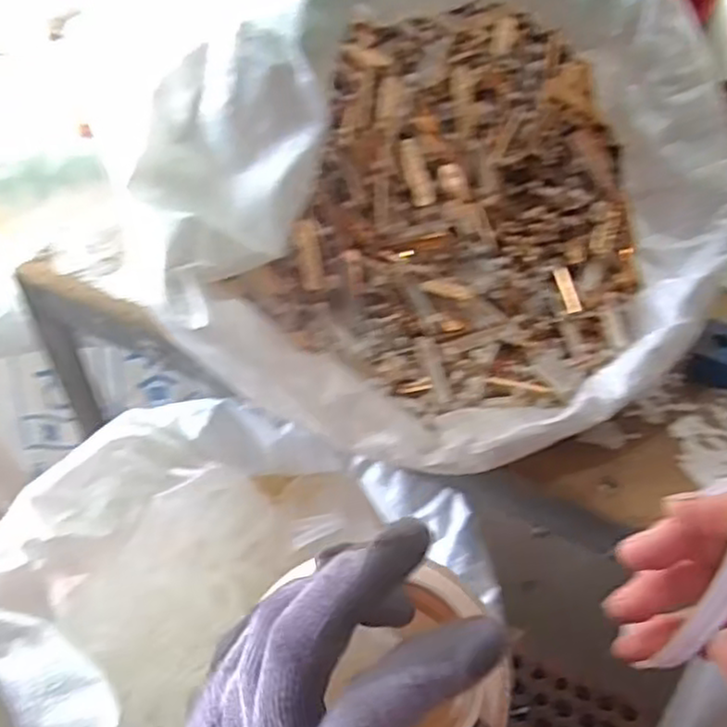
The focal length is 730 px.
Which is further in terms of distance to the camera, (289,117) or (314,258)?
(314,258)

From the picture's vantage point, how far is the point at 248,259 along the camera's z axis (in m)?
0.458

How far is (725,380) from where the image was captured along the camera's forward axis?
551 millimetres

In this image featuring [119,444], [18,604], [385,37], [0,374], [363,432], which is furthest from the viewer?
[0,374]

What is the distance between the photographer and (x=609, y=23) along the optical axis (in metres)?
0.489

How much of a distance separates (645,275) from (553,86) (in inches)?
6.46

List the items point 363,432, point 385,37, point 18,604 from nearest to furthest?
point 363,432 < point 18,604 < point 385,37

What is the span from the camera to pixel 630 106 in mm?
506

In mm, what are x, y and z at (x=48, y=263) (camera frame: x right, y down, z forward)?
(-285, -83, 687)

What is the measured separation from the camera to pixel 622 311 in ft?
1.795

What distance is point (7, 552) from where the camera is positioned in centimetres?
50.7

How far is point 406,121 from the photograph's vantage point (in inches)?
23.98

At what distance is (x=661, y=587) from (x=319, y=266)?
367mm

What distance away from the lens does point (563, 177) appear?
591 millimetres

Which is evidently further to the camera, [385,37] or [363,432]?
[385,37]

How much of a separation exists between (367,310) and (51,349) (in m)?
0.387

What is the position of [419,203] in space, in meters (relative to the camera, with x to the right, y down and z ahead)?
(0.044, -0.117, 0.594)

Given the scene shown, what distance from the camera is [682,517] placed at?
22.0 centimetres

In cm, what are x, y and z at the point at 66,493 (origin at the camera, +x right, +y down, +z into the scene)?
(-23.0, 10.4, 55.8)

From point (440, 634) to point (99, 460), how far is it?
45.1 centimetres

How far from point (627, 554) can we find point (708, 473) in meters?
0.290

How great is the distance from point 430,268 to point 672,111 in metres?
0.179

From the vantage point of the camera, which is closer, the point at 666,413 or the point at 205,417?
the point at 666,413
